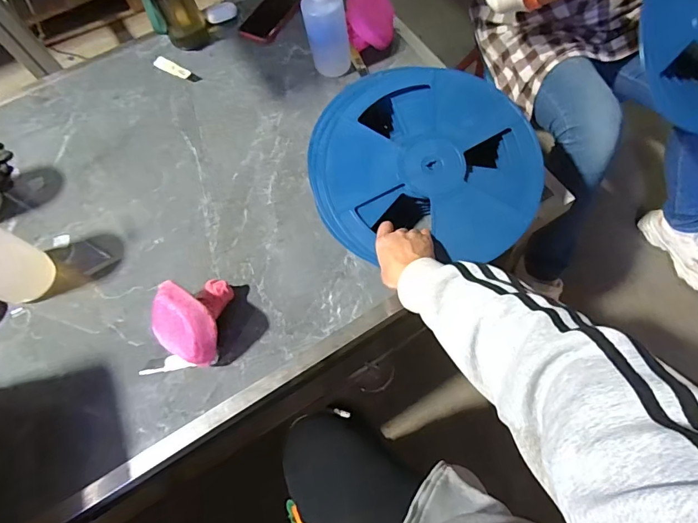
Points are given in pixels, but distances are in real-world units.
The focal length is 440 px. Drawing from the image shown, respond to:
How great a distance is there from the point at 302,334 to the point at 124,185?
0.430 m

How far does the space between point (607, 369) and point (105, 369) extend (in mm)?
658

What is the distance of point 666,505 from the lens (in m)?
0.193

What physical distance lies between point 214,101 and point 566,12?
2.359 ft

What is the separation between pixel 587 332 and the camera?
314 millimetres

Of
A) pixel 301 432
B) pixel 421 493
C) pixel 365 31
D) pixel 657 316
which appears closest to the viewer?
pixel 421 493

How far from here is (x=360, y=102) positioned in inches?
26.55

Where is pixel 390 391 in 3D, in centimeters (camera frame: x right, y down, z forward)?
(11.1, 33.8, 114.0)

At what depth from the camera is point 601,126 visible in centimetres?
73.4

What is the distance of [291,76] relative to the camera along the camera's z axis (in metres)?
0.862

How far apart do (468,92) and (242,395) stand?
55.9 cm

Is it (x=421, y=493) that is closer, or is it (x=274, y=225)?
(x=421, y=493)

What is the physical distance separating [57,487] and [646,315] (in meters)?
1.250

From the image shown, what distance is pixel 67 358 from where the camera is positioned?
2.247 ft

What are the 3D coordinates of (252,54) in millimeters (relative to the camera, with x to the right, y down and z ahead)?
(-192, -421, 902)

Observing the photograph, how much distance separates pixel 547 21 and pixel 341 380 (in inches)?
36.09

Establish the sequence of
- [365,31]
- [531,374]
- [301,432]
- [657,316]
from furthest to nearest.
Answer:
[657,316] → [365,31] → [301,432] → [531,374]

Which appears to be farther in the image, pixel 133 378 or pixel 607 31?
pixel 607 31

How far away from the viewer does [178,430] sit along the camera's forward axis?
612mm

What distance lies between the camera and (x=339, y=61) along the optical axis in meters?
0.826

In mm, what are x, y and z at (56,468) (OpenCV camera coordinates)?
(-401, 286, 652)

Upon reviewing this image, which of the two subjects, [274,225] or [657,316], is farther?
[657,316]

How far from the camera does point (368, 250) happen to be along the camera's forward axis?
61.9 centimetres
